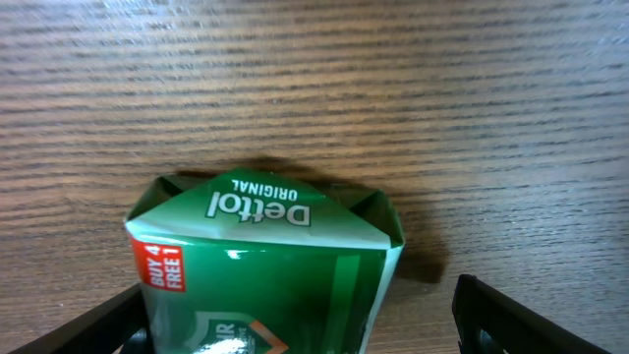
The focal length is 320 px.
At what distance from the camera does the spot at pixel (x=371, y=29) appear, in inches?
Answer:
Approximately 2.6 inches.
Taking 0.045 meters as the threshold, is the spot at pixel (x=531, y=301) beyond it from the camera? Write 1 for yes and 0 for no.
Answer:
1
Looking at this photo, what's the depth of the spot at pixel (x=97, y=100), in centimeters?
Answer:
Approximately 7.3 centimeters.
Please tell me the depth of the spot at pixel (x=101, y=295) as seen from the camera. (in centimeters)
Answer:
Approximately 10.3 centimeters.
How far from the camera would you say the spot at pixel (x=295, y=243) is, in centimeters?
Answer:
Approximately 6.2 centimeters.
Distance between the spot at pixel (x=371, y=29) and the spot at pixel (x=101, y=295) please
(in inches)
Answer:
Approximately 4.4 inches.
